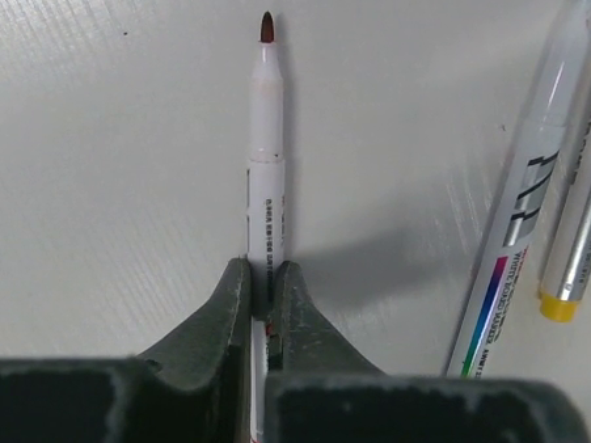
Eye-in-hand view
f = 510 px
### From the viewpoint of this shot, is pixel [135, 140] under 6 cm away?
No

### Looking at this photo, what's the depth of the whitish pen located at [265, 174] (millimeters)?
134 mm

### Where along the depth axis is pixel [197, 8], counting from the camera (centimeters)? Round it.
12 cm

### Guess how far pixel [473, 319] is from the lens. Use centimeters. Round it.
15 cm

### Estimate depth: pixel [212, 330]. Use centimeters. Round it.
9 cm

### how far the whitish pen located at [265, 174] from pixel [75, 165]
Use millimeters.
54 mm

